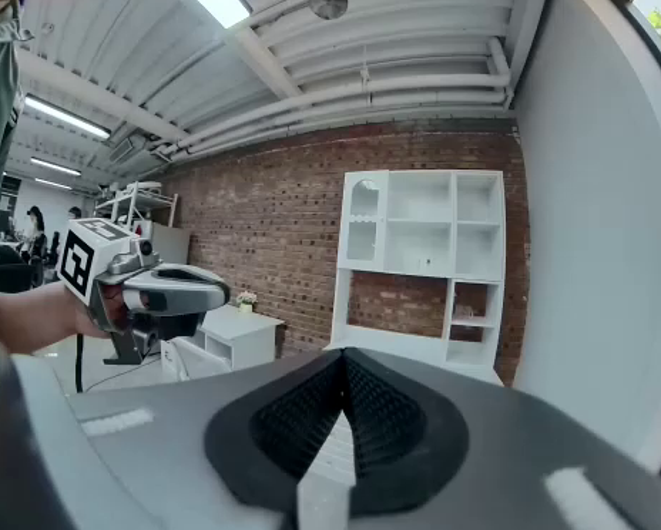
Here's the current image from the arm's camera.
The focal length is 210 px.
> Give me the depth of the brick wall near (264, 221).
Around 2.11 metres.
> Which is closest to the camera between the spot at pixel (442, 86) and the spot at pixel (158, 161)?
The spot at pixel (442, 86).
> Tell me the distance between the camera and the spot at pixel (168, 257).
Around 2.29 metres.
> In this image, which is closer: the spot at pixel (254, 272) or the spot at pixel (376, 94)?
The spot at pixel (376, 94).
